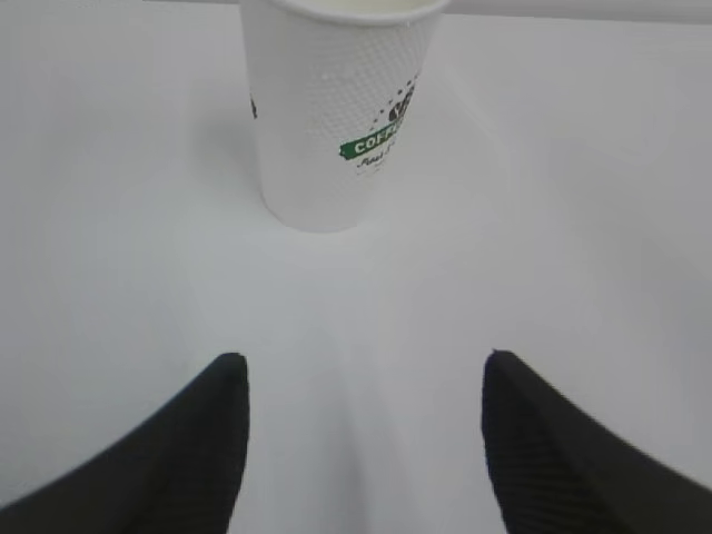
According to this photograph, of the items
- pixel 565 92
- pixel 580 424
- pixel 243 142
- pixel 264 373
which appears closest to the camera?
pixel 580 424

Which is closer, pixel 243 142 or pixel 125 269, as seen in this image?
pixel 125 269

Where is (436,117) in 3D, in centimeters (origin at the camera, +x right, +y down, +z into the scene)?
(5.1, -8.4, 34.9)

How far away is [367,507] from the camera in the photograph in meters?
0.183

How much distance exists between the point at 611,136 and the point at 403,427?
0.258 metres

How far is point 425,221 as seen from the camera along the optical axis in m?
0.283

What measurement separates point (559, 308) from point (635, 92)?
23.5 centimetres

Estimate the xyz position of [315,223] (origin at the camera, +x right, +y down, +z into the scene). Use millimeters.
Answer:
(-19, -12, 261)

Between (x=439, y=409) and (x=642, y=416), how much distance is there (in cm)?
8.3

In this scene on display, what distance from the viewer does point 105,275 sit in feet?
0.760

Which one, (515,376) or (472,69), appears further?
(472,69)

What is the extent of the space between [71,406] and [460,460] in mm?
138

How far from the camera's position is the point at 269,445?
0.193 meters

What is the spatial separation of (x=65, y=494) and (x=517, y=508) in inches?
2.81

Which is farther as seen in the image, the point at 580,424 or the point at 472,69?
the point at 472,69

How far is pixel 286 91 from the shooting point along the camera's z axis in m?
0.202

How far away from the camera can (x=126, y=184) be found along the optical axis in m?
0.270

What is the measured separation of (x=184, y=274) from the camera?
238 mm

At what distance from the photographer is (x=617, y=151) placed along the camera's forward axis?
0.350 m

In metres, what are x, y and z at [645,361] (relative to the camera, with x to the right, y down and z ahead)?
(0.126, 0.049, 0.241)

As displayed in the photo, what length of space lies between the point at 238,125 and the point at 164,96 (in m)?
0.049

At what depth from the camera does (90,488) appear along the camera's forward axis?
0.071 m

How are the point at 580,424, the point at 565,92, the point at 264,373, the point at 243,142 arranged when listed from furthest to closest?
the point at 565,92, the point at 243,142, the point at 264,373, the point at 580,424
